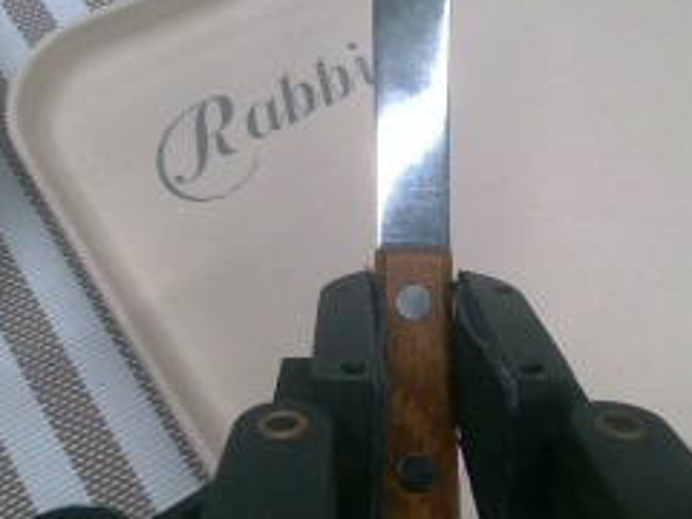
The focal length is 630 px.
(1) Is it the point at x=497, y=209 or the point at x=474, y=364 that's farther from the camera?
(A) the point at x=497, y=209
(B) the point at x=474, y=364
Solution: (A) the point at x=497, y=209
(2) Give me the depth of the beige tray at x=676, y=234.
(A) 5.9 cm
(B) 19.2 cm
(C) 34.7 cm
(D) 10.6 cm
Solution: (B) 19.2 cm
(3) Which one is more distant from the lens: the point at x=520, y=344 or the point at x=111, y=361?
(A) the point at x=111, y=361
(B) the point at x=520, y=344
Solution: (A) the point at x=111, y=361
